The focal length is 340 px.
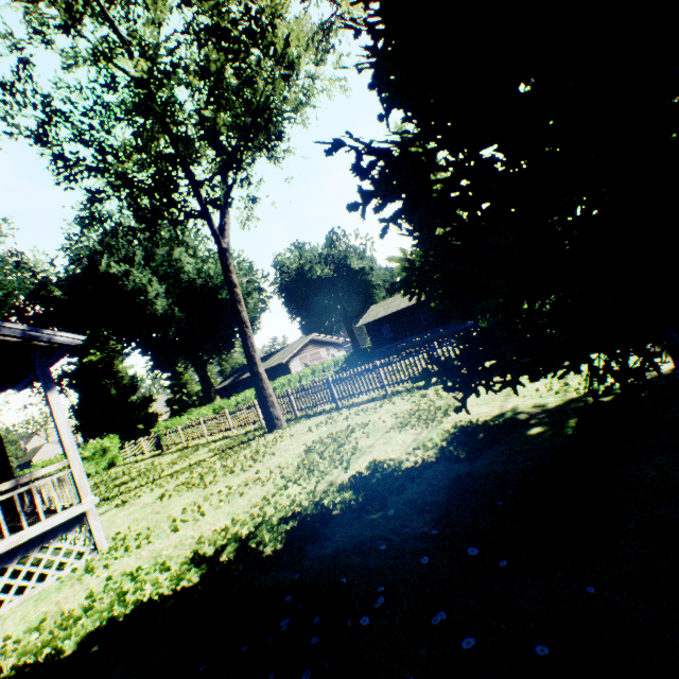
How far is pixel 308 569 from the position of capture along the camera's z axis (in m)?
3.88

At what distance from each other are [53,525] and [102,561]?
1.16 metres

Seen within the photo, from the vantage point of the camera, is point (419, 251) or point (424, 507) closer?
point (424, 507)

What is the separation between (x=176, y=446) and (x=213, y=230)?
632 inches

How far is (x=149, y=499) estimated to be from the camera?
10461 millimetres

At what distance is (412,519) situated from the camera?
13.5ft

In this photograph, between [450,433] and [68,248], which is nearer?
[450,433]

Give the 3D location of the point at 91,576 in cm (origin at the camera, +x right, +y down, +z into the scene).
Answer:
(-438, 419, 600)

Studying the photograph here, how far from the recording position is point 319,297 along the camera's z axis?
51.2 m

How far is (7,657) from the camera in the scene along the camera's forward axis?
435 cm

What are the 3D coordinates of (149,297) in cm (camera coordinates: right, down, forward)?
(-1784, -393, 3181)

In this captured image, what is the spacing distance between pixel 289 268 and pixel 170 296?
26602 mm

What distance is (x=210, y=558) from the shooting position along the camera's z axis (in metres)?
4.96

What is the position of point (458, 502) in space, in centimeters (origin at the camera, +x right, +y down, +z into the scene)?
(139, 190, 396)

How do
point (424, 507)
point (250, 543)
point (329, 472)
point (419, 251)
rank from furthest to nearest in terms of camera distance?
1. point (329, 472)
2. point (419, 251)
3. point (250, 543)
4. point (424, 507)

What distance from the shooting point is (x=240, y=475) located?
9219mm

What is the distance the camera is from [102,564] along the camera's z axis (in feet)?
20.9

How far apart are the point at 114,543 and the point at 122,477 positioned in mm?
12454

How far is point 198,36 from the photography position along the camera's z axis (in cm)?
1186

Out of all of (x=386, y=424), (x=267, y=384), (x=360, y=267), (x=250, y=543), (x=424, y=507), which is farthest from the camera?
(x=360, y=267)

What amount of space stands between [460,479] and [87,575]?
22.3ft

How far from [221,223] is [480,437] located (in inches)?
566

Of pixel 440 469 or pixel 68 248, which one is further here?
pixel 68 248
